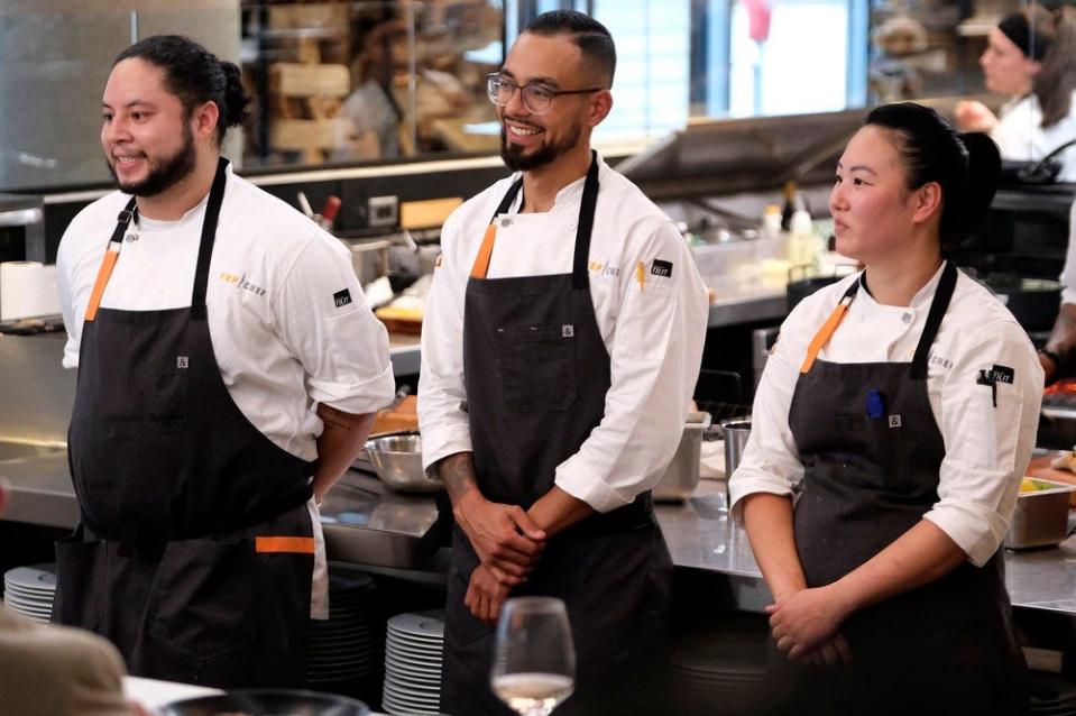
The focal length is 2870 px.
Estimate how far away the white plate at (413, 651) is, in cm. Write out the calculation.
Edges: (385, 653), (443, 651)
Physical span ~ 11.3 cm
Span in pixels = sqrt((443 - 385)**2 + (653 - 651)**2) = 58 px
Distance = focal length * physical span / span in pixels = 2870 * 11.3 / 58 = 559.2 cm
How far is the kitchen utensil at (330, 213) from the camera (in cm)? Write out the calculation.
Edges: (337, 196), (324, 226)
Physical span ~ 9.7 cm
Span in pixels = sqrt((337 - 324)**2 + (226 - 196)**2) = 33 px
Distance = focal length * physical span / span in pixels = 2870 * 9.7 / 33 = 843.6 cm
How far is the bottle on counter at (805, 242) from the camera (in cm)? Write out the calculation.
Edges: (808, 212), (803, 272)
Physical span ~ 23.2 cm
Span in pixels = sqrt((808 - 803)**2 + (272 - 212)**2) = 60 px
Distance = focal length * physical span / span in pixels = 2870 * 23.2 / 60 = 1109.7 cm
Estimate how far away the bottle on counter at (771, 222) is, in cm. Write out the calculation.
Edges: (772, 204), (771, 237)
Physical span ~ 12.7 cm
Span in pixels = sqrt((772 - 771)**2 + (237 - 204)**2) = 33 px
Distance = focal length * physical span / span in pixels = 2870 * 12.7 / 33 = 1104.5 cm
